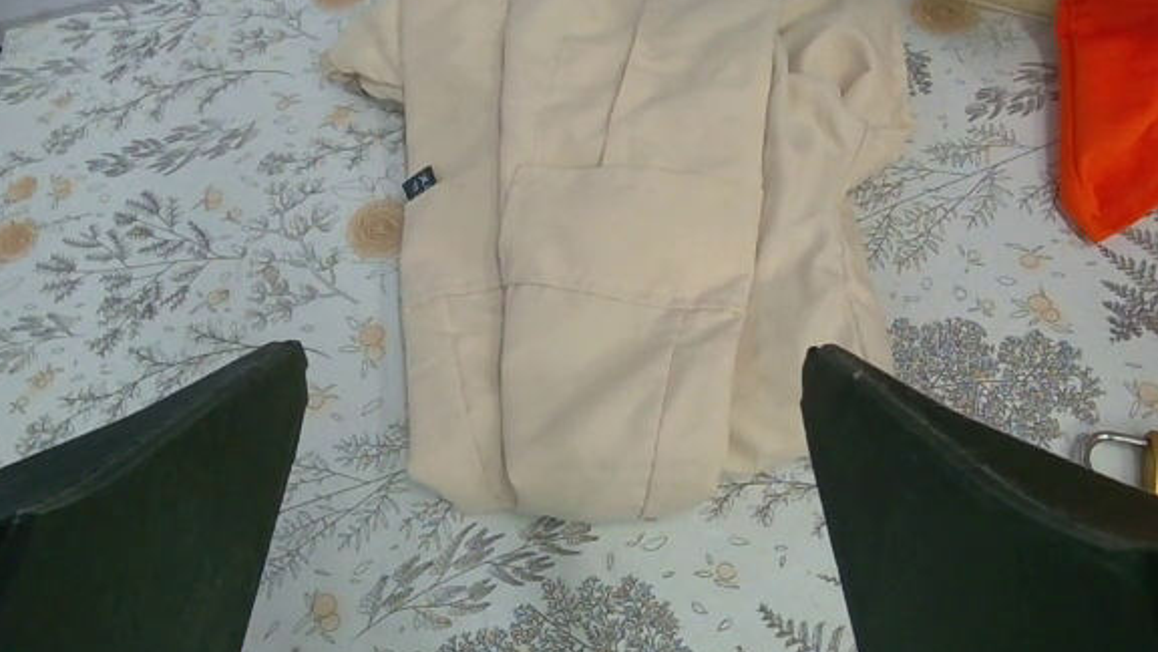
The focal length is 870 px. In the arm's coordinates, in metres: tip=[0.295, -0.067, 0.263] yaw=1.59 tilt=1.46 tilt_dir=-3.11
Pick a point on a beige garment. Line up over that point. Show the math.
Beige garment: at (654, 119)
Where the gripper would land: (621, 630)
Offset right in the picture ≈ 0.027 m
Offset up in the picture ≈ 0.222 m
Picture right, in the arm's axes = (cos(yaw), sin(yaw)) = (cos(1.59), sin(1.59)) = (-0.019, 1.000)
Picture up, in the arm's axes = (-sin(yaw), cos(yaw)) = (-1.000, -0.019)
Move = offset right * picture right + offset up * picture up = 0.027 * (-0.019, 1.000) + 0.222 * (-1.000, -0.019) = (-0.223, 0.023) m
Target = tip + move = (0.295, -0.067) + (-0.223, 0.023) = (0.072, -0.044) m
Distance to move = sqrt((-0.223)^2 + 0.023^2) = 0.224 m
Lined up already (within 0.02 m)? 0.224 >= 0.02, so no
